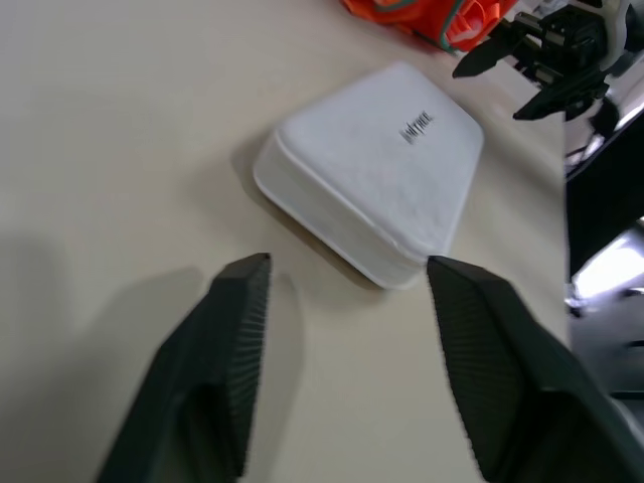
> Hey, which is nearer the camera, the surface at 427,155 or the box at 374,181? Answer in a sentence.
In the comparison between the surface at 427,155 and the box at 374,181, the closer to the camera is the box at 374,181.
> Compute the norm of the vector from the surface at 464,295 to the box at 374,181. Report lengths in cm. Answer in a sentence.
From the surface at 464,295 to the box at 374,181 it is 7.6 cm.
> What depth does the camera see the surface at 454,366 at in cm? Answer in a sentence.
The image puts the surface at 454,366 at a depth of 8.3 cm.
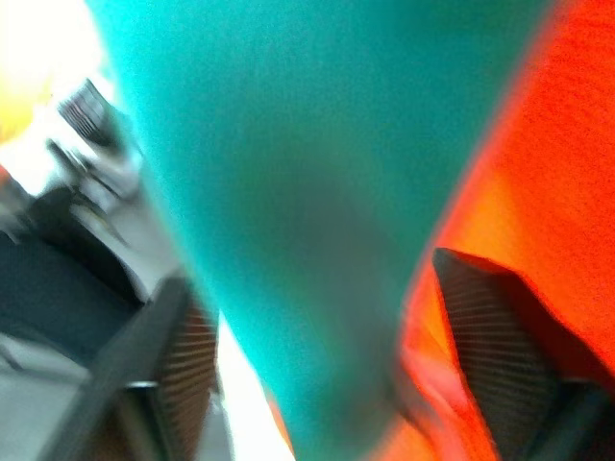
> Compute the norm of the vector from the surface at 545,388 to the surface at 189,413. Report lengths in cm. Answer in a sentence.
From the surface at 545,388 to the surface at 189,413 it is 6.3 cm.
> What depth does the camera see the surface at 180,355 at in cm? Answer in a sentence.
The image puts the surface at 180,355 at a depth of 6.8 cm.
